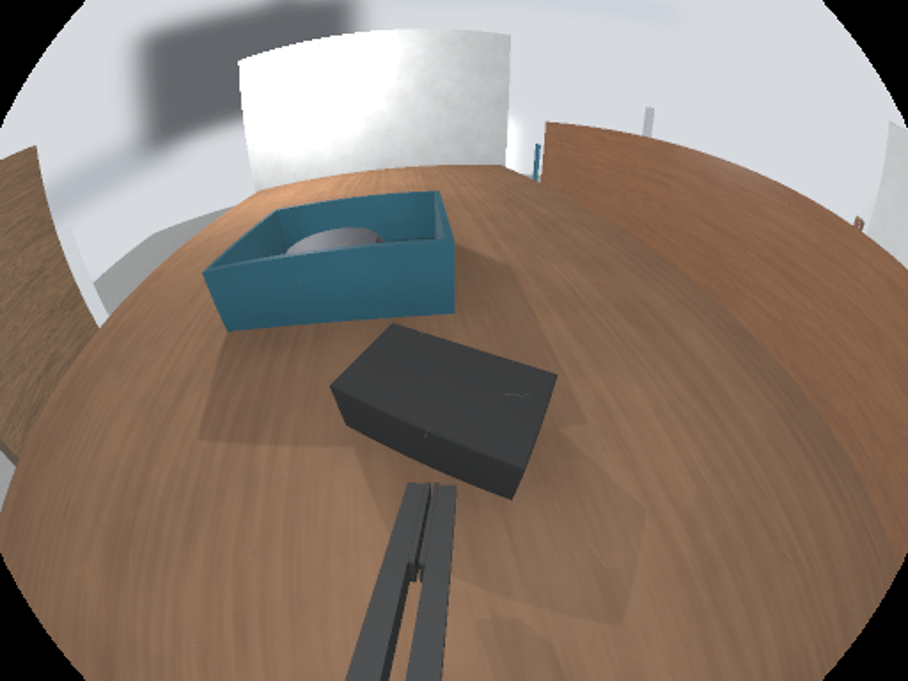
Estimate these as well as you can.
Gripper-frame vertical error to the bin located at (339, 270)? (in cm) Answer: 8 centimetres up
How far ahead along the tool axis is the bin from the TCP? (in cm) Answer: about 10 centimetres
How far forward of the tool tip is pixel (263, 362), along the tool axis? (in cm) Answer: about 8 centimetres
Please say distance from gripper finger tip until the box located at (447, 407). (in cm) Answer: about 3 centimetres
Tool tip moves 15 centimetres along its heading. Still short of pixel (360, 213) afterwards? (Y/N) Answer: Y
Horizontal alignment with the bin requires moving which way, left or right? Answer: left
